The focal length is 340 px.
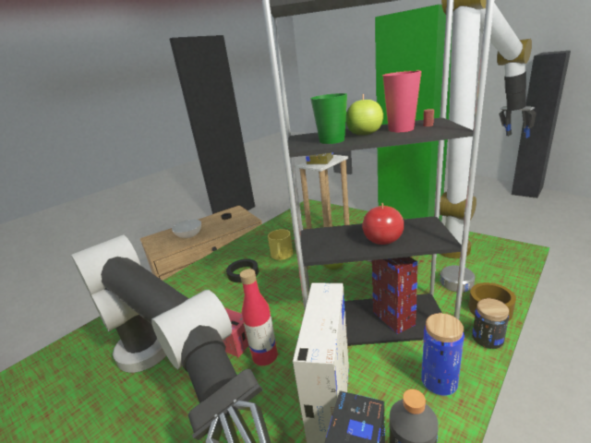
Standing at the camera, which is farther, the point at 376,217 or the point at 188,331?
the point at 376,217

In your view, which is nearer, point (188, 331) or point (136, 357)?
point (188, 331)

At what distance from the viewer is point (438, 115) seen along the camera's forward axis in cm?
206.4

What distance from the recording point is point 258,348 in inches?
29.39

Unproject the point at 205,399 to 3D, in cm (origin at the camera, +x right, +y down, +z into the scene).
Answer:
(-14.0, 27.7, 53.0)

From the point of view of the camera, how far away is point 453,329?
602 mm

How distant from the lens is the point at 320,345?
20.18 inches

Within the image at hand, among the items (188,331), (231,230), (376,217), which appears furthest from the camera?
(231,230)

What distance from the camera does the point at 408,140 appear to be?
23.06 inches

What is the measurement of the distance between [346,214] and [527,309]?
1.942ft

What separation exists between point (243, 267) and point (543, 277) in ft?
5.78

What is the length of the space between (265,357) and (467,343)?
45.1 cm

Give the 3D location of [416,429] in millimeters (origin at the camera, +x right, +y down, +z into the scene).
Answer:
(173, 296, 485)

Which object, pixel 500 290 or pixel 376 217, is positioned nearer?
pixel 376 217

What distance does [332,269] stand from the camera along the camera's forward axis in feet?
3.47

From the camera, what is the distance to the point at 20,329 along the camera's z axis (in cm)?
206.9

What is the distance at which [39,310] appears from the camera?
2.22 m

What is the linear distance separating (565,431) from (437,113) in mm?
1627

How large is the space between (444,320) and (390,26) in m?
1.89

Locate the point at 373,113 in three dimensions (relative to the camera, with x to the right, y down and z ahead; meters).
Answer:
(0.140, -0.192, 0.609)

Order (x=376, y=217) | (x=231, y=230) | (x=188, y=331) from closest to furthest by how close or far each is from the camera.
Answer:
(x=188, y=331) < (x=376, y=217) < (x=231, y=230)

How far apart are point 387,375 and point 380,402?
24.5cm

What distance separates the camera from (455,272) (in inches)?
36.79
